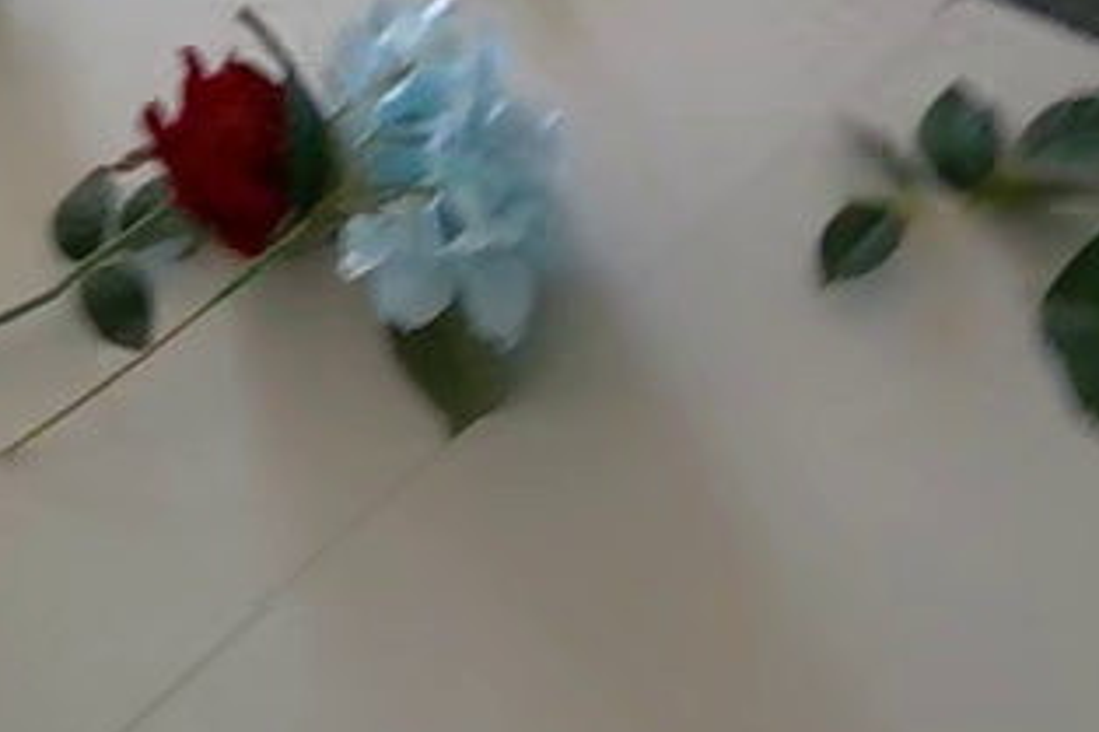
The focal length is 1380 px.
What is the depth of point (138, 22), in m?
0.760
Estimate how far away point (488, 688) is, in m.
0.481
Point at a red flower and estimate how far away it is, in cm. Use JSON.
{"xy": [229, 152], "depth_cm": 58.6}
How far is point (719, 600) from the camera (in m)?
0.473
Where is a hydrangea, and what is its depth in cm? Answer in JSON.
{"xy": [446, 183], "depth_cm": 51.5}
